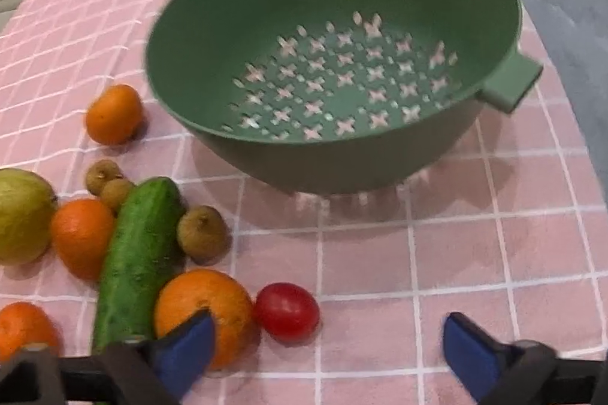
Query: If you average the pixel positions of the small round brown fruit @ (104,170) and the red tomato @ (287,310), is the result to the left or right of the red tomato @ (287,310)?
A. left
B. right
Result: A.
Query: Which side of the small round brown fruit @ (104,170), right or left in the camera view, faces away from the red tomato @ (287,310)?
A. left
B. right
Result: A.
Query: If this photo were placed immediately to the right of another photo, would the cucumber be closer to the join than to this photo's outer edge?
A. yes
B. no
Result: A.
